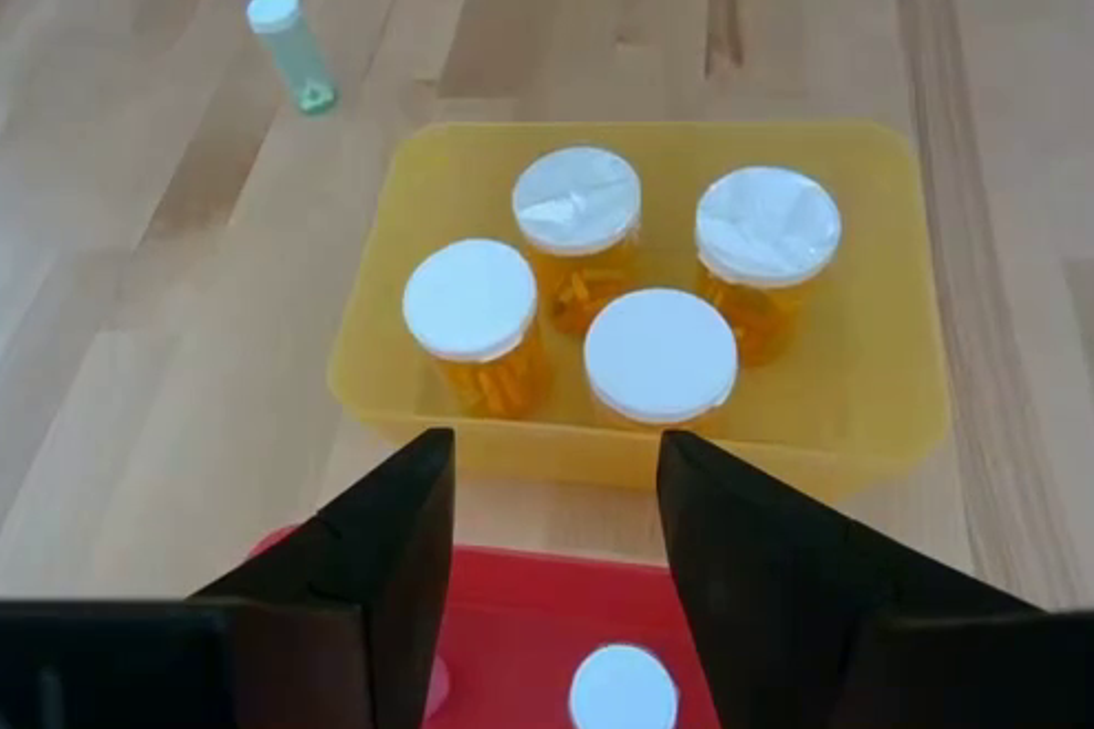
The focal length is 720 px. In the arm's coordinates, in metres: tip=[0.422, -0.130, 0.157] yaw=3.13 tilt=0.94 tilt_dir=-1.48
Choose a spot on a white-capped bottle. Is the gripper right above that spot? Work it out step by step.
White-capped bottle: pixel (622, 692)
Where the gripper would land: (585, 665)
Gap right in the image ≈ 0.010 m
Gap up in the image ≈ -0.018 m
Image right, in the arm's axes = (cos(yaw), sin(yaw)) = (cos(3.13), sin(3.13)) = (-1.000, 0.012)
Image up, in the arm's axes = (-sin(yaw), cos(yaw)) = (-0.012, -1.000)
Move = gap right × image right + gap up × image up = 0.010 × (-1.000, 0.012) + (-0.018) × (-0.012, -1.000) = (-0.010, 0.018) m
Target = tip + move = (0.422, -0.130) + (-0.010, 0.018) = (0.412, -0.112) m
Length of the move = √((-0.010)² + 0.018²) = 0.021 m
Lined up (within 0.02 m)? 0.021 ≥ 0.02, so no
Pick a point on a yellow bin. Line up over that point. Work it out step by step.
Yellow bin: pixel (882, 420)
Where the gripper would land: (585, 665)
Gap right in the image ≈ 0.107 m
Gap up in the image ≈ 0.069 m
Image right, in the arm's axes = (cos(yaw), sin(yaw)) = (cos(3.13), sin(3.13)) = (-1.000, 0.012)
Image up, in the arm's axes = (-sin(yaw), cos(yaw)) = (-0.012, -1.000)
Move = gap right × image right + gap up × image up = 0.107 × (-1.000, 0.012) + 0.069 × (-0.012, -1.000) = (-0.108, -0.068) m
Target = tip + move = (0.422, -0.130) + (-0.108, -0.068) = (0.314, -0.198) m
Length of the move = √((-0.108)² + (-0.068)²) = 0.128 m
Lined up before moving (within 0.02 m)? 0.128 ≥ 0.02, so no
